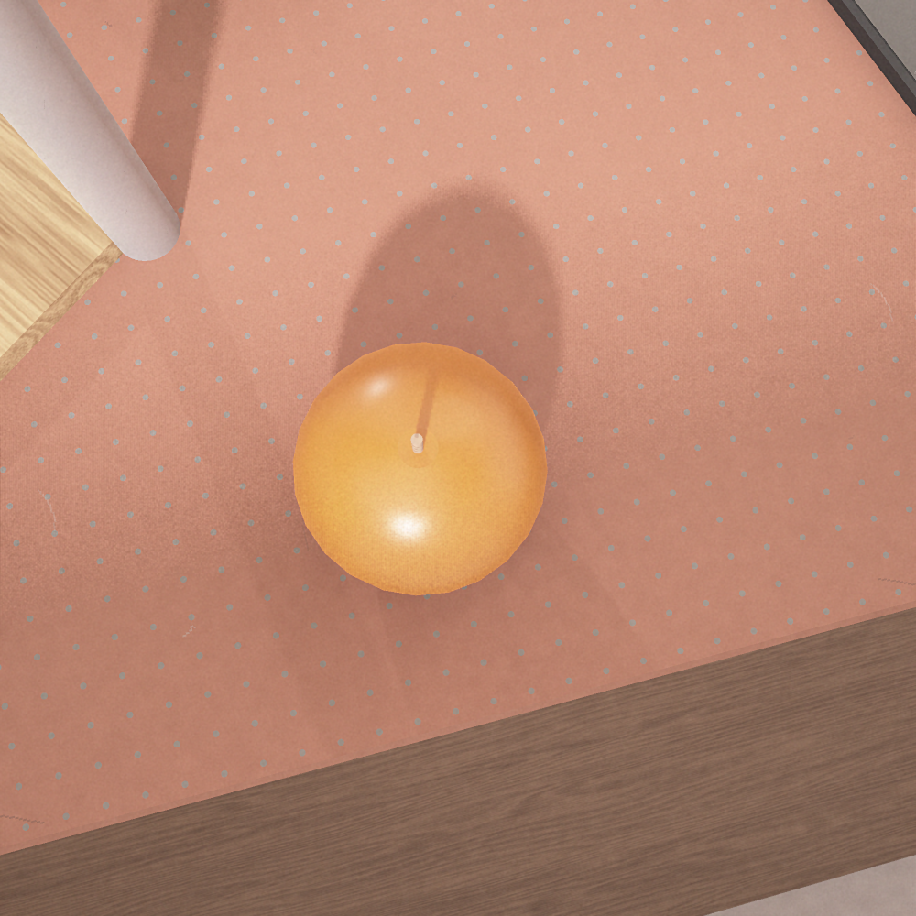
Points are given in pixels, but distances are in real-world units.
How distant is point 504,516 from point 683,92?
6.19 inches

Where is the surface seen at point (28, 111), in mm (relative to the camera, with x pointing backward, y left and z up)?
(-194, 89, 72)

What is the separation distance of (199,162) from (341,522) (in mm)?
134

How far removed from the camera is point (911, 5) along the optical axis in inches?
11.23

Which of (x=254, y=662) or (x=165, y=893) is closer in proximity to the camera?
(x=254, y=662)

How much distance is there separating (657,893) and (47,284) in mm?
904

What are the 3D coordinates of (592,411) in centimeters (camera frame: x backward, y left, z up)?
(-27.0, -3.9, 1.3)

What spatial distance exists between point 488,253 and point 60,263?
123 millimetres

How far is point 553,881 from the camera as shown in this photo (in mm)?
952

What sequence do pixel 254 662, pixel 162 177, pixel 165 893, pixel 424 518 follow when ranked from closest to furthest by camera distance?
pixel 424 518 → pixel 254 662 → pixel 162 177 → pixel 165 893

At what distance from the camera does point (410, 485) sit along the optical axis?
20.7 cm

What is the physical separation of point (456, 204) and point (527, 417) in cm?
8.8

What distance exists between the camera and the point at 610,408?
27.1cm

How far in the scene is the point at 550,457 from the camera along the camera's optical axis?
26.8cm

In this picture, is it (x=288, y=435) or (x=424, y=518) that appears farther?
(x=288, y=435)

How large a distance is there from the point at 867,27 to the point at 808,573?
0.167 meters

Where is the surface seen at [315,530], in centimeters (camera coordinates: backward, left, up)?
(-22.3, 3.4, -1.7)

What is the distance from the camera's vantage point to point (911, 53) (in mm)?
282

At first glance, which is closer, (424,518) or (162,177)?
(424,518)

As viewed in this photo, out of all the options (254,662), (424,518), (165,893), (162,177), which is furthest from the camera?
(165,893)

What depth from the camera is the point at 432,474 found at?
207mm

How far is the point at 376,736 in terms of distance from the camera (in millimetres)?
254

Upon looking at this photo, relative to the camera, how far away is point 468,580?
22.5 cm
